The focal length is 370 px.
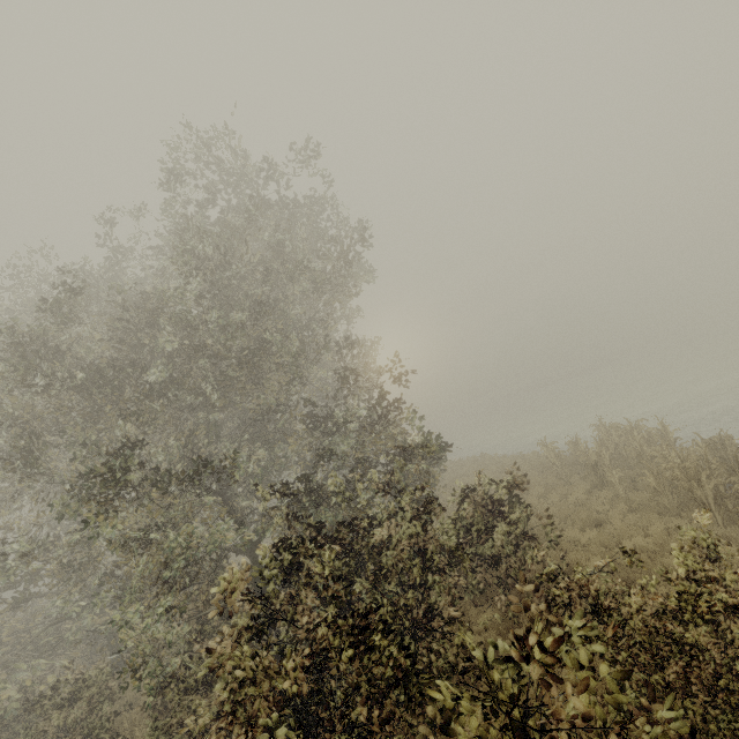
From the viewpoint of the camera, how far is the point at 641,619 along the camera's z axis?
14.5 feet

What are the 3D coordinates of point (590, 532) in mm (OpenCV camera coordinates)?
(6330, 4678, 10578)

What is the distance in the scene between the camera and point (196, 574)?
26.5ft

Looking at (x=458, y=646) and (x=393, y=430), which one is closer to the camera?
(x=458, y=646)

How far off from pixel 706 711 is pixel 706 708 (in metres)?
0.04

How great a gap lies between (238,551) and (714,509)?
12721mm

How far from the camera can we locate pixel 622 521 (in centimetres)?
1163

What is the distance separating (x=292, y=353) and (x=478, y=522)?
6.46 m

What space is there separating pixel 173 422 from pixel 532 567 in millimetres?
9688

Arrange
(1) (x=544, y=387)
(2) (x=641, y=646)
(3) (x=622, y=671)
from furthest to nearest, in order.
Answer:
1. (1) (x=544, y=387)
2. (2) (x=641, y=646)
3. (3) (x=622, y=671)

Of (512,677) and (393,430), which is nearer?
(512,677)

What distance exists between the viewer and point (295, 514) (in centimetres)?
662

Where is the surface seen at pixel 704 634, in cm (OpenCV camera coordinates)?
(363, 287, 400)

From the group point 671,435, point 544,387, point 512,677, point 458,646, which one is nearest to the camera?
point 512,677

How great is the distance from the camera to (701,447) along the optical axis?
11.6 meters
